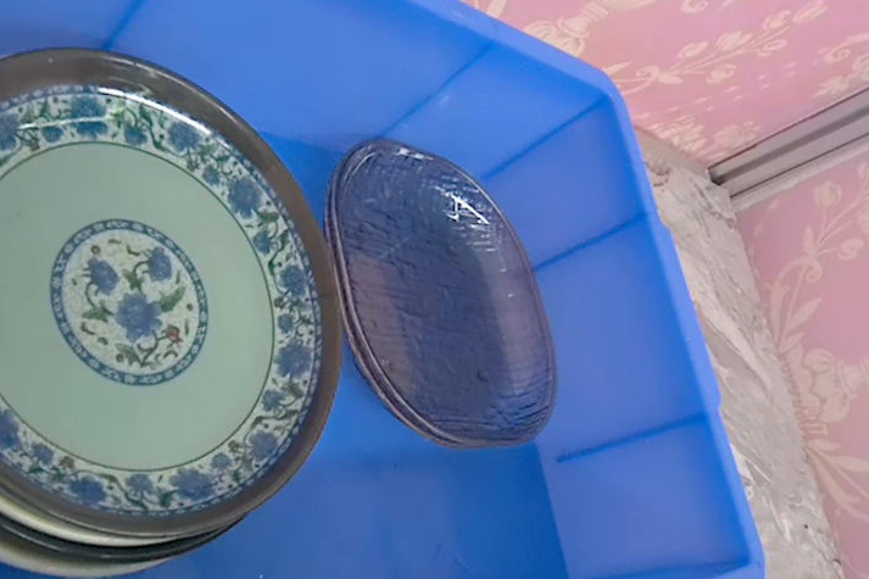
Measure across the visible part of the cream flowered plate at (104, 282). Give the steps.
Physical size ≈ 15.1 cm
Opposite edges: (97, 53), (117, 542)
Size in pixels = √((117 − 97)² + (542 − 53)²) = 489 px
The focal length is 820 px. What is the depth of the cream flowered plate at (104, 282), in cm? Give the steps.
Depth = focal length × physical size ÷ size in pixels = 820 × 15.1 ÷ 489 = 25.3 cm
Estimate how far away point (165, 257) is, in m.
0.281
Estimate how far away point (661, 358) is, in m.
0.389
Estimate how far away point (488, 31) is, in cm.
35.1
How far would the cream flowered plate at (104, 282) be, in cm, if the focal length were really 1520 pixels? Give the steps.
Depth = focal length × physical size ÷ size in pixels = 1520 × 15.1 ÷ 489 = 46.9 cm
